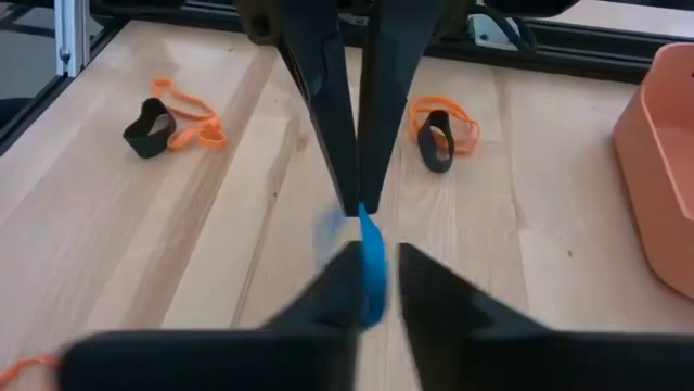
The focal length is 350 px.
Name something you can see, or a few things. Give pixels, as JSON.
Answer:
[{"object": "blue rubber band", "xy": [370, 261]}]

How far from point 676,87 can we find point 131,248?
1.506 feet

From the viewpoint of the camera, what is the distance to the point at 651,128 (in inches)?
10.45

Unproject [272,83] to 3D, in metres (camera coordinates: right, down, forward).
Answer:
(-0.077, -0.115, 0.353)

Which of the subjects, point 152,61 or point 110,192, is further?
point 152,61

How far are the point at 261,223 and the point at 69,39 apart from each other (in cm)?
27.7

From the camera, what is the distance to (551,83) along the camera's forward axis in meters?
0.38

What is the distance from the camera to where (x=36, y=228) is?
0.817ft

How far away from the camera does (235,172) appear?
28.7 centimetres

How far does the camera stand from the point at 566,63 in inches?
15.03

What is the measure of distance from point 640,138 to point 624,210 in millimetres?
58

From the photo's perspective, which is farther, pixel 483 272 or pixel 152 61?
pixel 152 61

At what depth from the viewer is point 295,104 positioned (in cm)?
33.6

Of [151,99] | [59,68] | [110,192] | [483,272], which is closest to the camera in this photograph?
[483,272]

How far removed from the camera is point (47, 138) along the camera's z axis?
29.6cm

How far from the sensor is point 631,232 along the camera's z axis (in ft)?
0.89

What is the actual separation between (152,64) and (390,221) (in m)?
0.29

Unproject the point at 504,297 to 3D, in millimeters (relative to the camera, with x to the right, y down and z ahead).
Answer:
(105, 67, 238)
